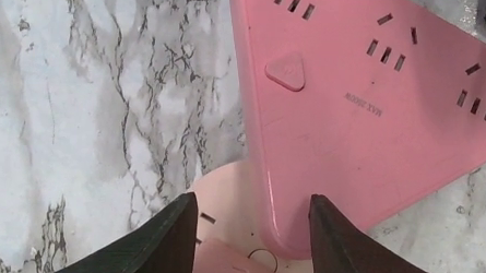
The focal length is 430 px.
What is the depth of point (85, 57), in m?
0.240
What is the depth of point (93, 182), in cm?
24.4
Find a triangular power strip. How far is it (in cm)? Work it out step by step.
Pixel: (374, 102)
Endpoints: (273, 250), (411, 2)
Span in pixels = sqrt((411 - 273)^2 + (250 - 2)^2) = 284 px
Physical span ≈ 11.5 cm
Depth = focal length * physical span / span in pixels = 430 * 11.5 / 284 = 17.4 cm
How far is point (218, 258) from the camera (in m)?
0.167
